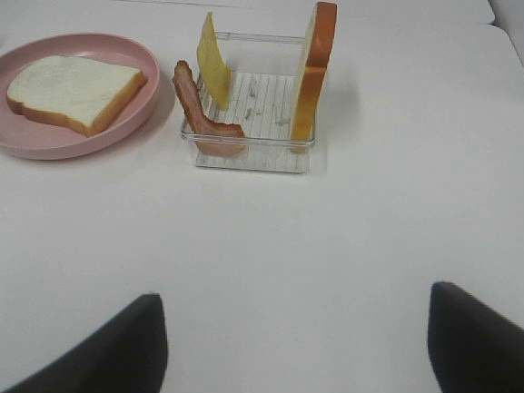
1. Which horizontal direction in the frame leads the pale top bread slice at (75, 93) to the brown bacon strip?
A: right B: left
A
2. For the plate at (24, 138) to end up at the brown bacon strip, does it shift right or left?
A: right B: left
A
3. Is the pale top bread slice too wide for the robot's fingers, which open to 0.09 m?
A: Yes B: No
A
